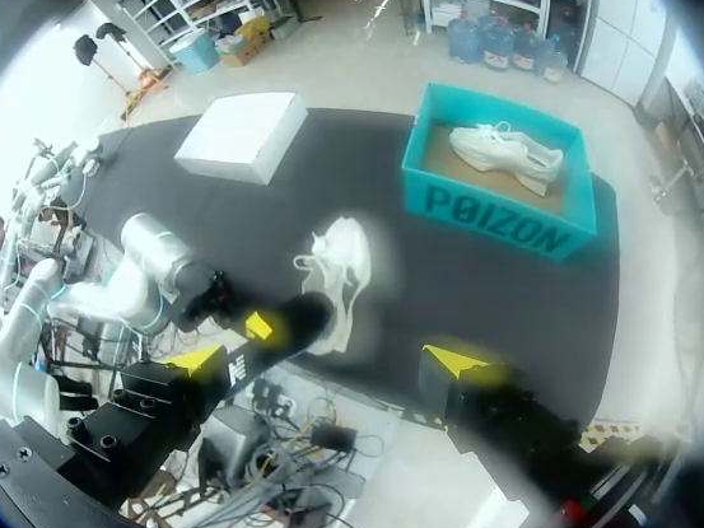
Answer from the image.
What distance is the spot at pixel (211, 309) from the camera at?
0.393 meters
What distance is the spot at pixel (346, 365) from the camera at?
0.526 meters
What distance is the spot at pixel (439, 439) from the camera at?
1.003 meters
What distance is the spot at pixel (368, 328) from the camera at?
0.540 meters
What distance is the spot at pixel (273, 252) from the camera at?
0.635 meters
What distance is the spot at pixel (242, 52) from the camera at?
2.207 meters
